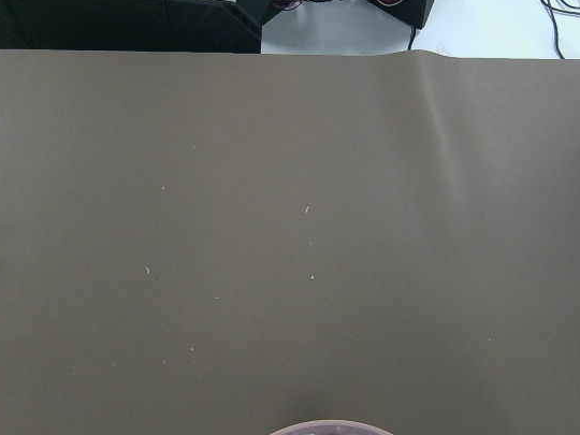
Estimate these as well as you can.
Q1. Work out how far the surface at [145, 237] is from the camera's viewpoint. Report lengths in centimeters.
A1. 48.2 centimeters

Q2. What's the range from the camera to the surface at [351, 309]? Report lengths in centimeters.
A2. 47.0 centimeters

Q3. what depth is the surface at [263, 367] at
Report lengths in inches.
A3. 17.4 inches

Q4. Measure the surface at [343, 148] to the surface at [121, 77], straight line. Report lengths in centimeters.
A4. 25.6 centimeters

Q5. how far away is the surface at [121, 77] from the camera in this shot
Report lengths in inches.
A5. 21.7 inches

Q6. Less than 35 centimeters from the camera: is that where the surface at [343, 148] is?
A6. nope

